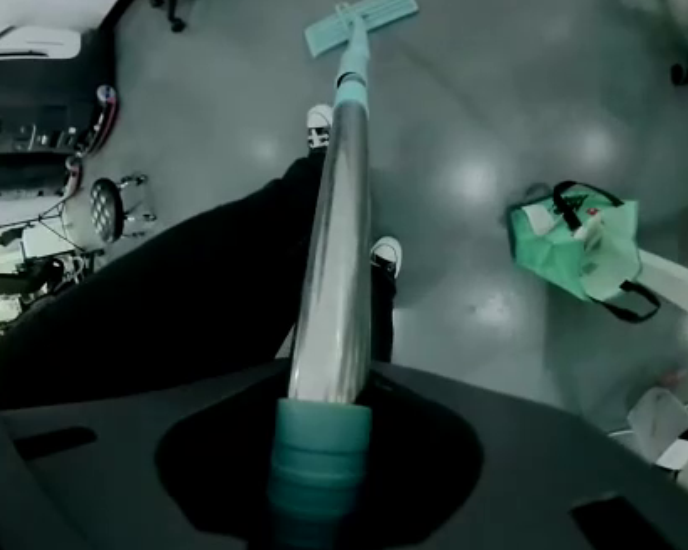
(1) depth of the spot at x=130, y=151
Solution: 1.061 m.
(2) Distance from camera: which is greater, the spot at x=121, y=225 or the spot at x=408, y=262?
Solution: My answer is the spot at x=121, y=225.
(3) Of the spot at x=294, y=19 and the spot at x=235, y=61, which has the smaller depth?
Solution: The spot at x=294, y=19, by the look of it.
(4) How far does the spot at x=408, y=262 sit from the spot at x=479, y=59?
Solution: Estimated: 0.631 m.
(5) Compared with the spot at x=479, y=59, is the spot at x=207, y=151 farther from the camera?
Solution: Yes.
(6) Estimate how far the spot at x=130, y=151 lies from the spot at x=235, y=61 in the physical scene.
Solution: approx 0.899 m
